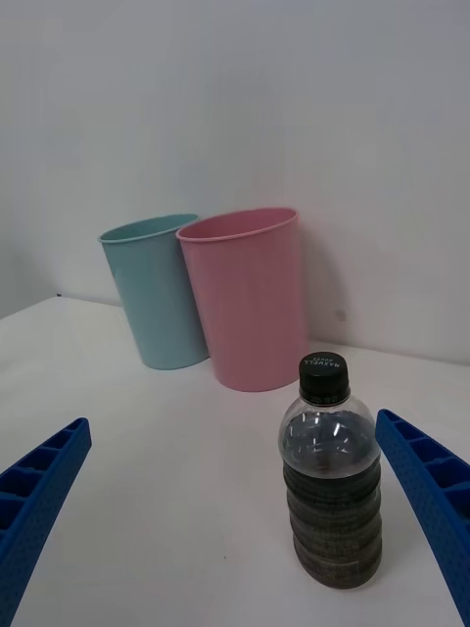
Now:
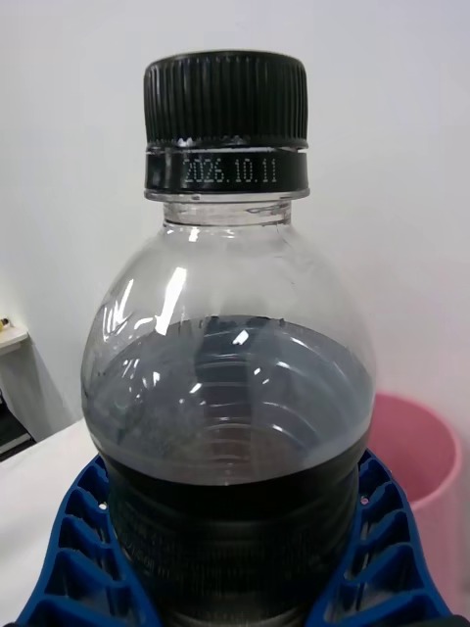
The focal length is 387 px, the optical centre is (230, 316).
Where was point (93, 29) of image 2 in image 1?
out of view
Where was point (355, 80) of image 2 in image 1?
out of view
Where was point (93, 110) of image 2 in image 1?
out of view
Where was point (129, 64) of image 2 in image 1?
out of view
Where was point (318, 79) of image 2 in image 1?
out of view
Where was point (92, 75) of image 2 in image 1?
out of view
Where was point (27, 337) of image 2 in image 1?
out of view
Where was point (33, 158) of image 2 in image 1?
out of view
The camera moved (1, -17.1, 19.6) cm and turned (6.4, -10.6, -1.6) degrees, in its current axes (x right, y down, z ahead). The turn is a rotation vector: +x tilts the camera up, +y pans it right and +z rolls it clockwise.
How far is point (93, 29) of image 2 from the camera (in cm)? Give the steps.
Match in image 1: out of view, so can't triangulate
Depth by eye: about 52.1 cm
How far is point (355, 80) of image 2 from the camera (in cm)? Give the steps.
Match in image 1: out of view, so can't triangulate
Depth by eye: about 30.0 cm
